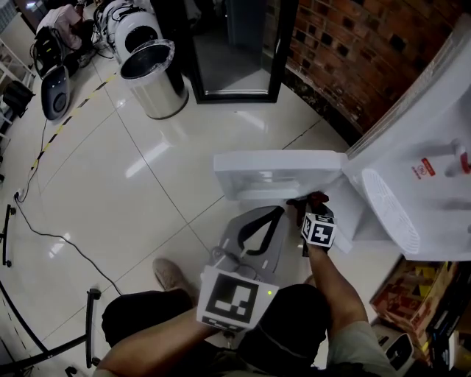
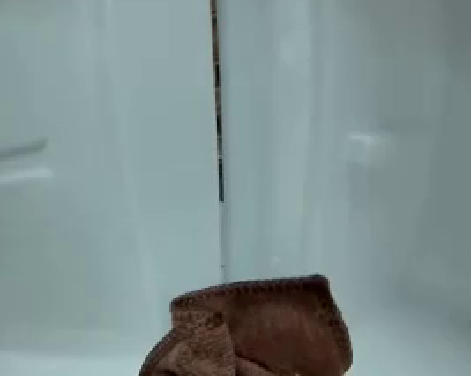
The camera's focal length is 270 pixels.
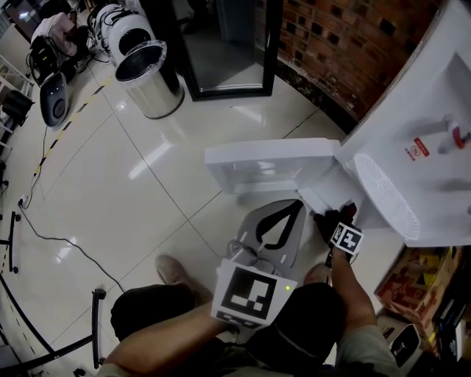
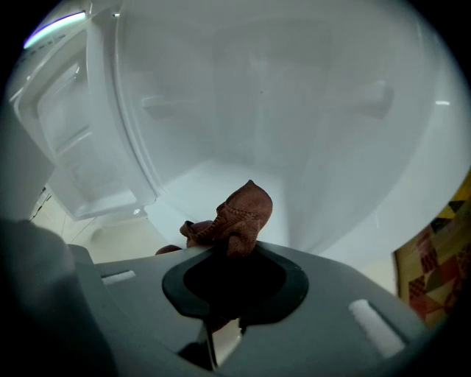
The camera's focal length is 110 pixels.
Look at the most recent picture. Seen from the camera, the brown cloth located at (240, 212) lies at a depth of 9 centimeters.
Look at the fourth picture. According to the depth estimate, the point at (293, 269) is 5 centimeters from the camera.
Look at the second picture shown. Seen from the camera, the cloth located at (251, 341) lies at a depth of 8 centimeters.
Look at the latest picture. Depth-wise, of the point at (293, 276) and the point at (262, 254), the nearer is the point at (293, 276).
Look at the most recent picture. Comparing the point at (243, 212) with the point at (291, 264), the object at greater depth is the point at (243, 212).
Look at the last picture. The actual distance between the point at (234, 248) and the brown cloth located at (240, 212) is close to 3 centimeters.
